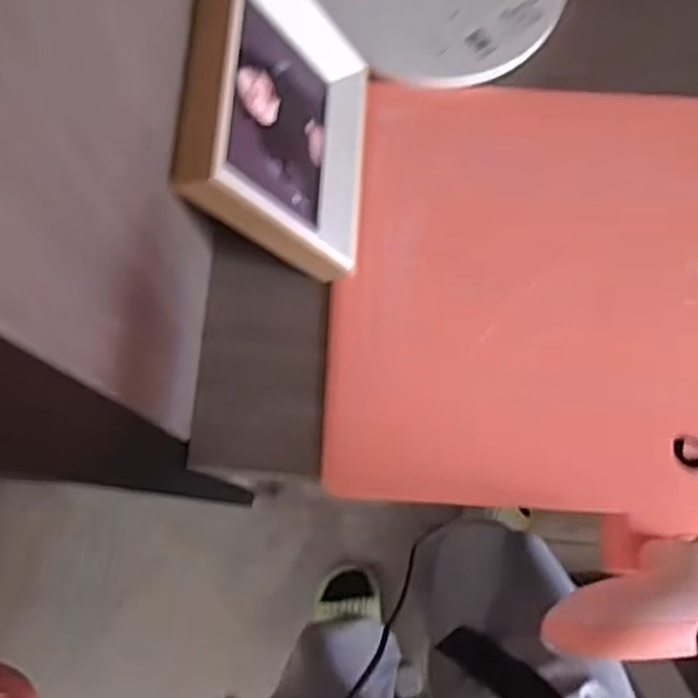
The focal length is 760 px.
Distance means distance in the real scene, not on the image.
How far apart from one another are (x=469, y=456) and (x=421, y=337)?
0.300ft

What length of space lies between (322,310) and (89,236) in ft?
0.924

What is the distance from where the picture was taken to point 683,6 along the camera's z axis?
26.70 inches

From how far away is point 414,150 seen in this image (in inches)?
22.50

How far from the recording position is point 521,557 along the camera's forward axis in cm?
75.6

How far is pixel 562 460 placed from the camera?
548 millimetres

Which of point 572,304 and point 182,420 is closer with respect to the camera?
point 182,420

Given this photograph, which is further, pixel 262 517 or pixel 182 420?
pixel 262 517

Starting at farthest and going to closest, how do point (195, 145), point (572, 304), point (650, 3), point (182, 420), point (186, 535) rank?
point (186, 535) → point (650, 3) → point (572, 304) → point (182, 420) → point (195, 145)

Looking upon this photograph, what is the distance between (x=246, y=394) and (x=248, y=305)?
0.216 feet

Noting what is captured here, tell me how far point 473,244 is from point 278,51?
199 millimetres

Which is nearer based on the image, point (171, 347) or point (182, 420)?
point (171, 347)

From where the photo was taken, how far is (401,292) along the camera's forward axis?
56.0cm

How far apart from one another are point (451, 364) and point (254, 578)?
756mm

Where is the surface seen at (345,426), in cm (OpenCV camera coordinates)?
(-0.3, 5.3, 53.9)

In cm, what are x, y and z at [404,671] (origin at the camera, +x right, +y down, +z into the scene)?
(7.7, 45.8, 112.8)

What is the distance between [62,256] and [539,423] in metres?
0.386

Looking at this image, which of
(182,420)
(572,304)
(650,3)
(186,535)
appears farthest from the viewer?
(186,535)

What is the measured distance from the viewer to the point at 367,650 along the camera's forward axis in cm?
106.4

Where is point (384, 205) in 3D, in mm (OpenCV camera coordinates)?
(26, -109, 563)

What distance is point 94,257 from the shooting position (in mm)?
292

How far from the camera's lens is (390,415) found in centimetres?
54.9

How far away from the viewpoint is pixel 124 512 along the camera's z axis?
1146 mm
